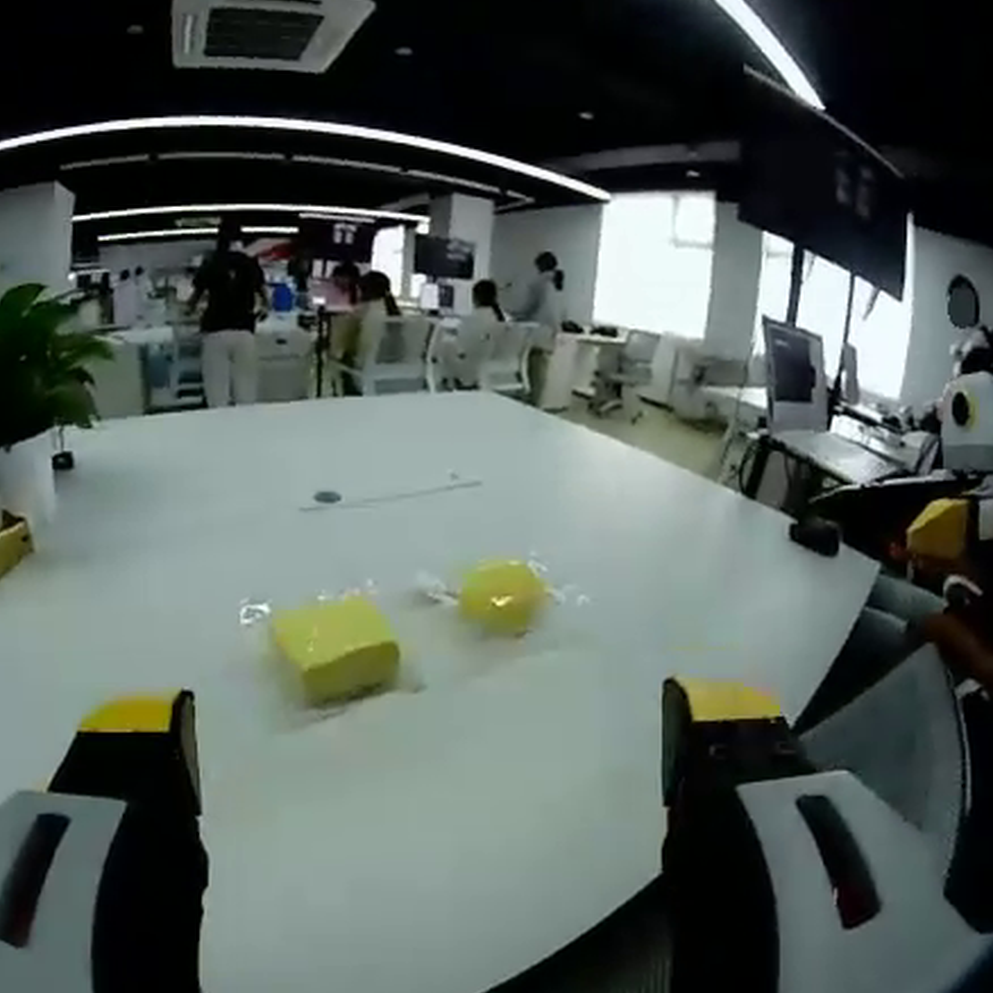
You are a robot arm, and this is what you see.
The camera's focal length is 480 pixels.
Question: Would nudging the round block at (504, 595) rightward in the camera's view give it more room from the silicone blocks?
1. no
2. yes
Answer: 2.

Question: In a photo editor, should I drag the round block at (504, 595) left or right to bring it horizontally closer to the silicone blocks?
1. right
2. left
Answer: 2.

